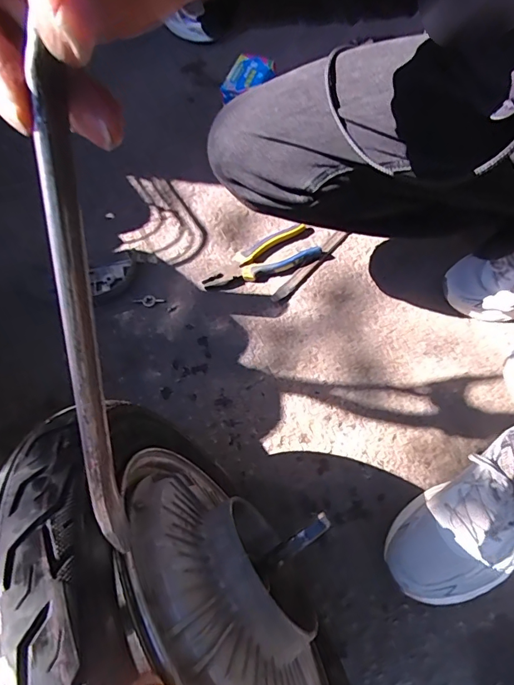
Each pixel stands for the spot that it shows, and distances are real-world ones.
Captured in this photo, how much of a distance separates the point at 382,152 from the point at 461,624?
0.519 metres

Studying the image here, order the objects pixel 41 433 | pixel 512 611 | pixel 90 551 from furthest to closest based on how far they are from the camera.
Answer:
pixel 512 611, pixel 41 433, pixel 90 551

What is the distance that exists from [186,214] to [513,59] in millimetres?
535

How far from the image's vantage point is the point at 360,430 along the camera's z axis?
22.66 inches

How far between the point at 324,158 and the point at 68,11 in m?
0.318

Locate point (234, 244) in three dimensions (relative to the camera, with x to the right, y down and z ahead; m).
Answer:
(-0.034, -0.162, 0.717)

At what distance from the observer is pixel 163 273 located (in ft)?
2.302

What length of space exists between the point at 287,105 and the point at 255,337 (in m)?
0.322

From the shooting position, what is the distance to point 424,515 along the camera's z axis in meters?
0.467

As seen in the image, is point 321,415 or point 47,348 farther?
point 47,348

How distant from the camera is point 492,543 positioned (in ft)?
1.429

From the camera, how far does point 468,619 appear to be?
48.0 centimetres

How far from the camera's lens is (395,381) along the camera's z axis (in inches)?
23.49

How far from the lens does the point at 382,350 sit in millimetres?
617

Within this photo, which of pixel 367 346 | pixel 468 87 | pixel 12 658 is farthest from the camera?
pixel 367 346

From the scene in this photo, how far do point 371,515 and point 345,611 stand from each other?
0.355 ft

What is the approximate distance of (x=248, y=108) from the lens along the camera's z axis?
16.90 inches

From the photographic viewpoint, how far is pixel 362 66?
1.302 ft

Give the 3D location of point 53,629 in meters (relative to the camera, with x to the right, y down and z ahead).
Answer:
(-0.084, 0.120, 0.194)

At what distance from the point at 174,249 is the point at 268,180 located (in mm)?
317

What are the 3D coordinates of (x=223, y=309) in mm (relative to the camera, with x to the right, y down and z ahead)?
(-48, -51, 665)

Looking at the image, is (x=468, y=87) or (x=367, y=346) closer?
(x=468, y=87)

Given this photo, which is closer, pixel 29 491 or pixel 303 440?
pixel 29 491
